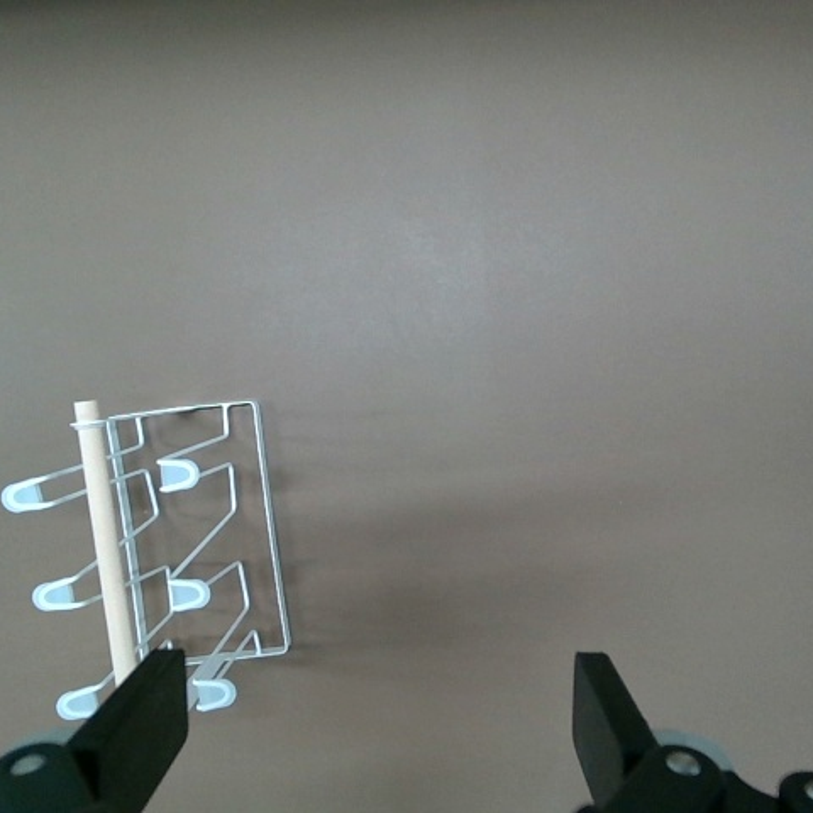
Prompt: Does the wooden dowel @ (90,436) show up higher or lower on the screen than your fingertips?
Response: In the camera image, the wooden dowel @ (90,436) appears higher than the fingertips.

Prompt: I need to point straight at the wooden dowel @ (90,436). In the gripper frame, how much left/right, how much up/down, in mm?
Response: Go 197mm to the left and 27mm up.

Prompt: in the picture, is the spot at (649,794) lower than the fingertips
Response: Yes.

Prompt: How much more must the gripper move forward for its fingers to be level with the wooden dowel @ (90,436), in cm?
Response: I'd say 24.2cm.

